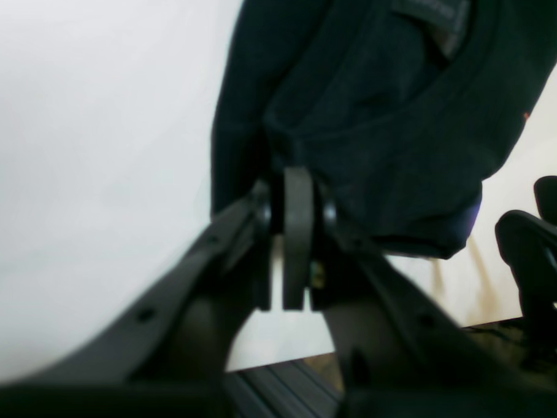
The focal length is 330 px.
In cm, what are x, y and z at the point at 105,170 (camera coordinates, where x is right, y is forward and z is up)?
(-6.7, 13.1, 1.5)

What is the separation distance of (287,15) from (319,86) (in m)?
0.037

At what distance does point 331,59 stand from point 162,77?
8.8 centimetres

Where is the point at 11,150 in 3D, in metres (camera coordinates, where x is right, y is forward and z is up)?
(-0.091, 0.114, 0.020)

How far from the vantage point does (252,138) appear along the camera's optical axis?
16.3 centimetres

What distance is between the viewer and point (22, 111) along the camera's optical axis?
114 millimetres

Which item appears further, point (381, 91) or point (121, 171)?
point (381, 91)

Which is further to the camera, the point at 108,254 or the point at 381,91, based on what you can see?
the point at 381,91

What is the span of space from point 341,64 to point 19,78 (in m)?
0.141

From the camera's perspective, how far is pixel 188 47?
14.1 cm

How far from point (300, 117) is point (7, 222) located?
0.131m

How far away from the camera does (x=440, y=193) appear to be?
0.252 metres

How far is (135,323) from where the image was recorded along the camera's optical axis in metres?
0.061

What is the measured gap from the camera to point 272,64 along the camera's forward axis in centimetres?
16.2

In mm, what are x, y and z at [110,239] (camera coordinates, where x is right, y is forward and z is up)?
(-69, 138, -12)

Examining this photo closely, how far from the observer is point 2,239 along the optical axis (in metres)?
0.121

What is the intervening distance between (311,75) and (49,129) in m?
0.118

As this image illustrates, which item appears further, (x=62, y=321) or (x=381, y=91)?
(x=381, y=91)

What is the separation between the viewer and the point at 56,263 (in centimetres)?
13.1

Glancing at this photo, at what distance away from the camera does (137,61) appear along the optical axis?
0.131 m

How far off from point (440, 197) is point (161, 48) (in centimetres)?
21.4
